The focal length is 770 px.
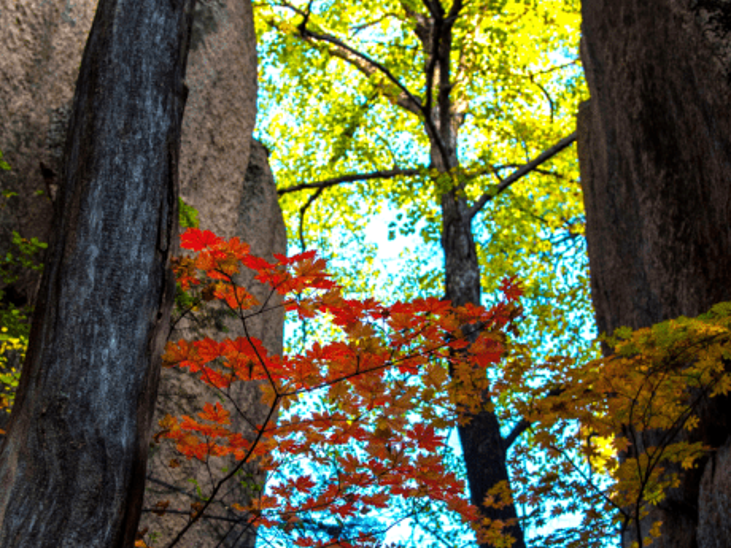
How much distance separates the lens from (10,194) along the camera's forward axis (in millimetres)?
5197

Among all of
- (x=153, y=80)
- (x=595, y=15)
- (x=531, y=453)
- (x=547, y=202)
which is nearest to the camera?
(x=153, y=80)

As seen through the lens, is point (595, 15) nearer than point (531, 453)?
Yes

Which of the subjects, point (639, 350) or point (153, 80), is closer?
point (153, 80)

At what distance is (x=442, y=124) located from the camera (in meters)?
10.9

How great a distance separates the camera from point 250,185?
8.74 meters

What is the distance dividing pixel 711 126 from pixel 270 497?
13.3 ft

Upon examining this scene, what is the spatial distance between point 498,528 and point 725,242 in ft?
8.72

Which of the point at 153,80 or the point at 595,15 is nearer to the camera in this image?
the point at 153,80

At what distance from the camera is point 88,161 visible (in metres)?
2.94

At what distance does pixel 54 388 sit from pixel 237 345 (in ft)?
4.42

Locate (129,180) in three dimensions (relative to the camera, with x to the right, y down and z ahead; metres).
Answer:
(-0.90, -0.36, 2.91)

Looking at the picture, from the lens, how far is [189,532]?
5.75 m

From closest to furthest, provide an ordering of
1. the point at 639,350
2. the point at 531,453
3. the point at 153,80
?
the point at 153,80, the point at 639,350, the point at 531,453

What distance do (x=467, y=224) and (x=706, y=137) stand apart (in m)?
4.21

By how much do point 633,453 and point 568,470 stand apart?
1.40m

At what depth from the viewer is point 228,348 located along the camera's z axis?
3.83 meters

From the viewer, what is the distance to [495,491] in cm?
617

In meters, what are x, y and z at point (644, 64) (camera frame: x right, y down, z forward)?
(2.26, -1.70, 6.80)

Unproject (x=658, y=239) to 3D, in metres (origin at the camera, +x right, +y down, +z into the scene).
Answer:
(2.31, -0.26, 6.47)

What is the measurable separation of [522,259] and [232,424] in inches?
331

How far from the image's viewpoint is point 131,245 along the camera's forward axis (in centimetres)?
279

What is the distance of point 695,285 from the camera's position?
5994 mm
